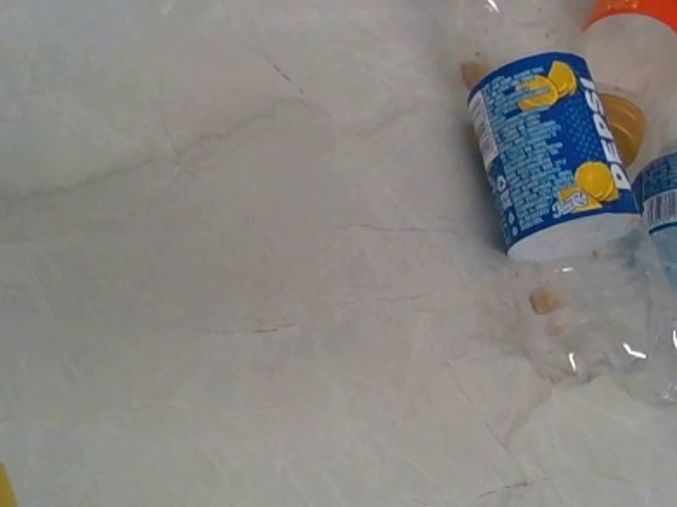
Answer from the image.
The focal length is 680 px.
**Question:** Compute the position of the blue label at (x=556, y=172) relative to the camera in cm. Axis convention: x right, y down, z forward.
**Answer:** (8.6, -2.8, 28.0)

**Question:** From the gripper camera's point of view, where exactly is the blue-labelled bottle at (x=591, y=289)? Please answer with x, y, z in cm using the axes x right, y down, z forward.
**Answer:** (11.7, 2.4, 32.6)

